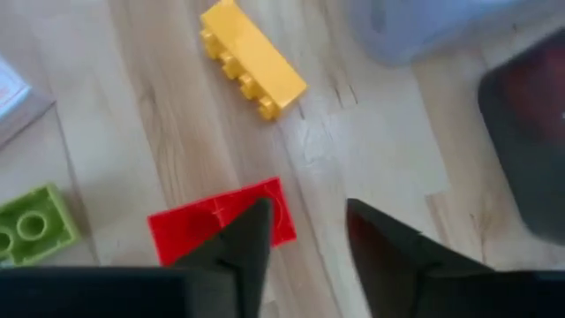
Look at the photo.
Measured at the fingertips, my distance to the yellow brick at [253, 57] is 8.6 cm.
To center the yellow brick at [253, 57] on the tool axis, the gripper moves 2.6 cm left and 5.3 cm up.
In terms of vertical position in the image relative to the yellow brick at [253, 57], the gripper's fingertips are further down.
